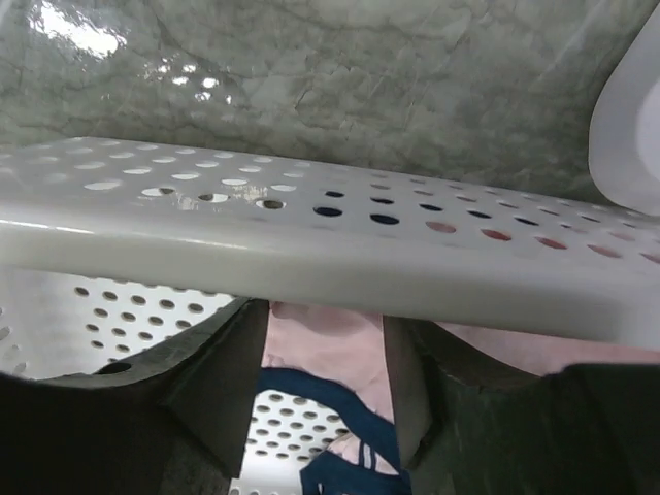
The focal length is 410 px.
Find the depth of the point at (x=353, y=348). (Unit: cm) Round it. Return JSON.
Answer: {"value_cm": 17}
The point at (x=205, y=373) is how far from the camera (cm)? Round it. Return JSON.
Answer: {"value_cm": 8}
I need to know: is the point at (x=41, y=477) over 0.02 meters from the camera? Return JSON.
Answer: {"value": true}
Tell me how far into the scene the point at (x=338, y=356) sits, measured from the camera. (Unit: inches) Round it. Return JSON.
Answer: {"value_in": 7}
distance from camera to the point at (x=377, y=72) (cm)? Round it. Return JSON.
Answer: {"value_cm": 12}
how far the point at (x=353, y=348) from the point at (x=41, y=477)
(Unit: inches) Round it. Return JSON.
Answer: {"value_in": 5}
